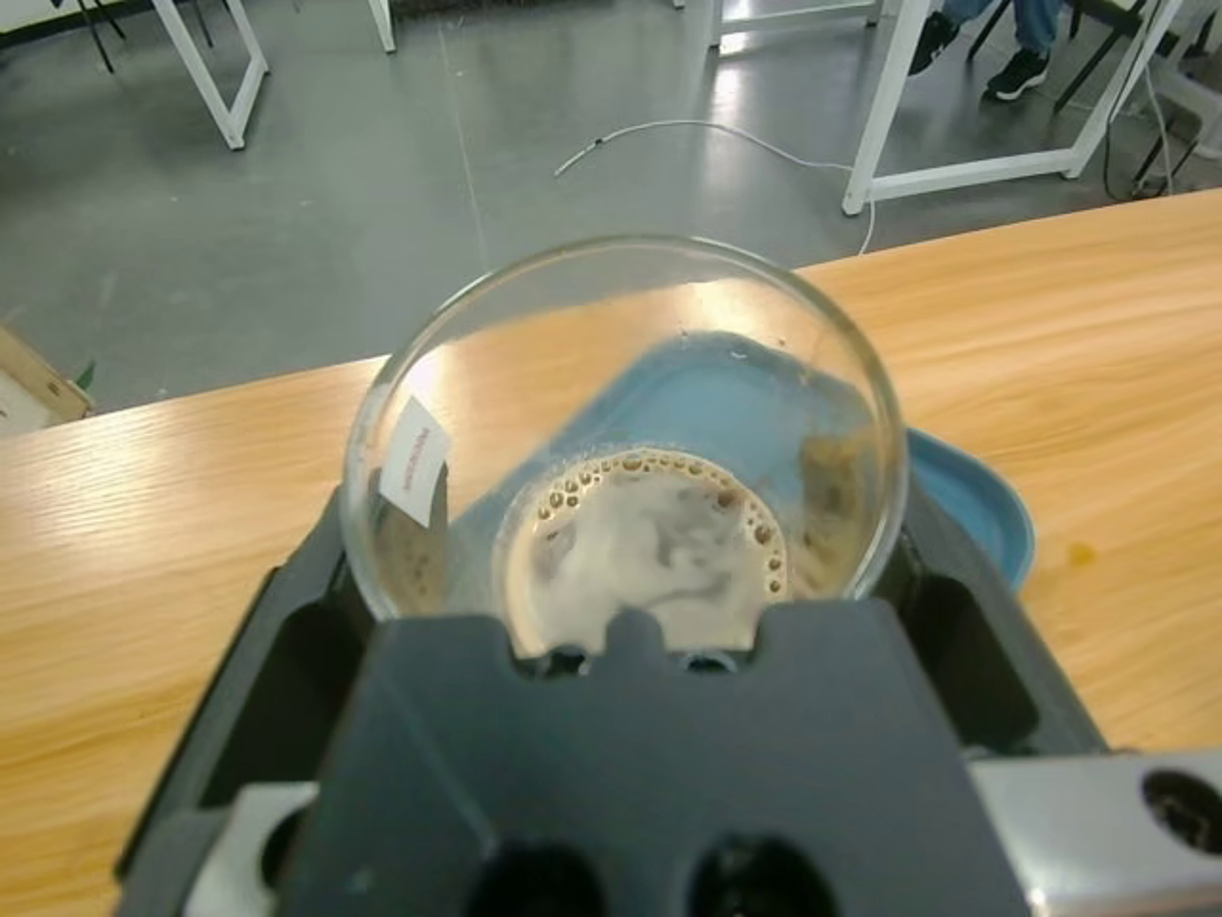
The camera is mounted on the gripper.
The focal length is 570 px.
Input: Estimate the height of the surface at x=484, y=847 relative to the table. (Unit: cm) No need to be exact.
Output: 15 cm
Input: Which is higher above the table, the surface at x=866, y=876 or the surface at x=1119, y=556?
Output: the surface at x=866, y=876
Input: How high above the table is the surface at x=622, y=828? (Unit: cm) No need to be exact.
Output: 15 cm
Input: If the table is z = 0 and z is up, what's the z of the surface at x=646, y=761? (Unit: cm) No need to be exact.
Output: 14 cm
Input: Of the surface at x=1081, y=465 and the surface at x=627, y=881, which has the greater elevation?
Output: the surface at x=627, y=881
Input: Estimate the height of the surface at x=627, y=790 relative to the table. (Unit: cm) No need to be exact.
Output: 15 cm
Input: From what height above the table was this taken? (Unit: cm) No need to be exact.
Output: 19 cm
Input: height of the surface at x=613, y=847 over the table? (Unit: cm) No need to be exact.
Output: 15 cm
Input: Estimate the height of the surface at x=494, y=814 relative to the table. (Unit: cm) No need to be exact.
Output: 15 cm
